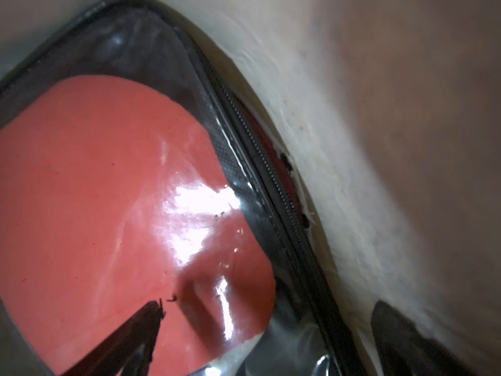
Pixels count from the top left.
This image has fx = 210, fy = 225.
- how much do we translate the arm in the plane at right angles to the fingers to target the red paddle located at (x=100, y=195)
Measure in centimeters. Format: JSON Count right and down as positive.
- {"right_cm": -8.8, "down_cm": -3.5}
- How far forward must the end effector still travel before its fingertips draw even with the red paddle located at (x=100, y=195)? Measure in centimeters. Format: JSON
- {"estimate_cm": 3.5}
